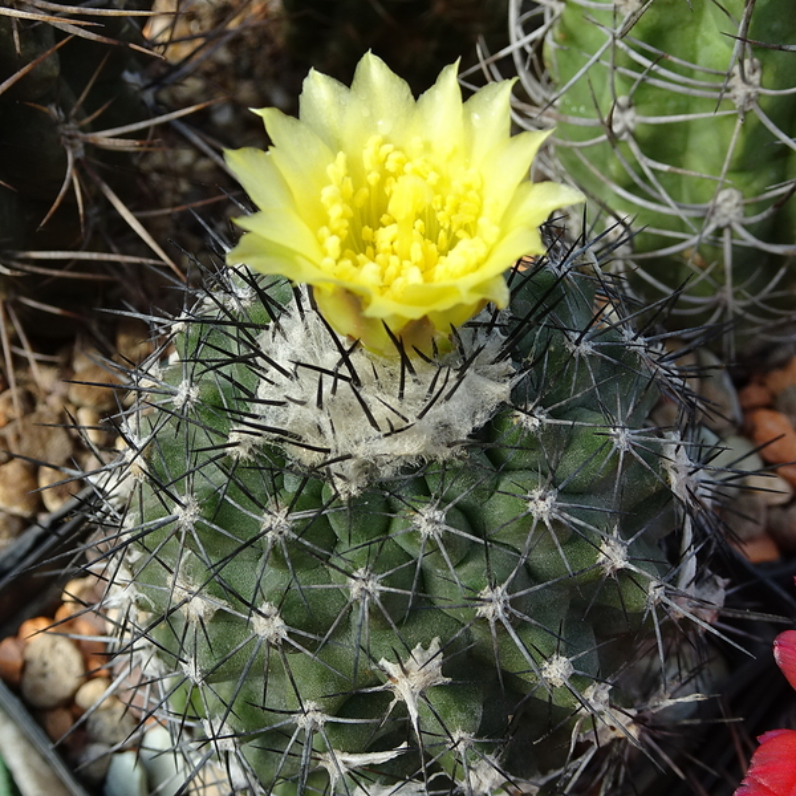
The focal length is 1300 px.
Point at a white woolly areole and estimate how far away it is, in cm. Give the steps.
Location: (370, 399)
Opposite edges: (259, 399), (508, 397)
Size in the image = sqrt((508 - 259)^2 + (399 - 397)^2) = 249 px
True size: about 2.8 cm
Depth = focal length * true size / size in the image = 1300 * 2.8 / 249 = 14.6 cm
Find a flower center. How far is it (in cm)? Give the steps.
Location: (402, 219)
Opposite edges: (325, 208), (499, 230)
Size in the image = sqrt((499 - 325)^2 + (230 - 208)^2) = 175 px
True size: about 1.9 cm
Depth = focal length * true size / size in the image = 1300 * 1.9 / 175 = 14.1 cm
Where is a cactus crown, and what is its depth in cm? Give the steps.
Location: (407, 535)
Opposite edges: (110, 567), (705, 503)
Size in the image = sqrt((705 - 110)^2 + (567 - 503)^2) = 598 px
True size: about 7.0 cm
Depth = focal length * true size / size in the image = 1300 * 7.0 / 598 = 15.2 cm
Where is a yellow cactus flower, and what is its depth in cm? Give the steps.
Location: (394, 202)
Opposite edges: (251, 197), (580, 199)
Size in the image = sqrt((580 - 251)^2 + (199 - 197)^2) = 329 px
True size: about 3.5 cm
Depth = focal length * true size / size in the image = 1300 * 3.5 / 329 = 13.8 cm
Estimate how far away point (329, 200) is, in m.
0.136
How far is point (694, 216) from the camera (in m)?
0.207
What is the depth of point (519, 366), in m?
0.153
